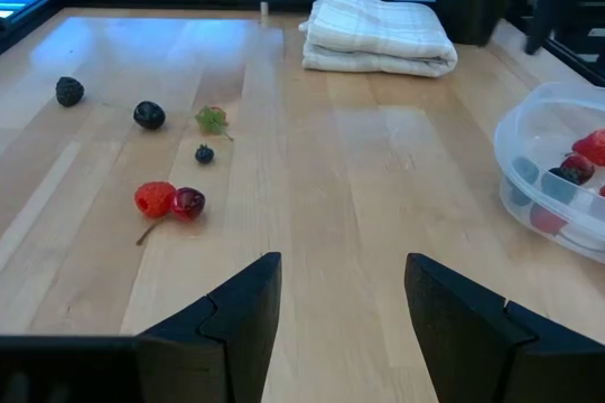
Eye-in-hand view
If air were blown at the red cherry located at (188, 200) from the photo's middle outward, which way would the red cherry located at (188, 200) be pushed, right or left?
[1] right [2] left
2
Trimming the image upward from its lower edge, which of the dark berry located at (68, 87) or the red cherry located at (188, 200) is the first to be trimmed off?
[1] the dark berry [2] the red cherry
2
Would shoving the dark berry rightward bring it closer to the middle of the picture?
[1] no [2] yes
2
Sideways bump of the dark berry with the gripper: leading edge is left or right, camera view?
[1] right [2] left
2
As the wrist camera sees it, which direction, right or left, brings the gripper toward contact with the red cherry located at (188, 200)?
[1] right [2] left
2
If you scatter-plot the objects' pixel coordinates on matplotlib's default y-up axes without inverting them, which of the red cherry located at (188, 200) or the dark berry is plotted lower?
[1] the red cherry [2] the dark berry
2
